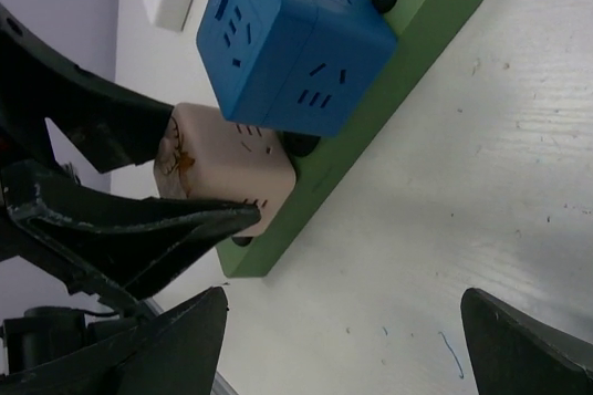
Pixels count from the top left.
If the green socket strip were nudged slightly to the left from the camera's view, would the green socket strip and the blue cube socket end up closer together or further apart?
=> closer together
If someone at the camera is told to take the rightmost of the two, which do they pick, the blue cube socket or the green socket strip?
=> the green socket strip
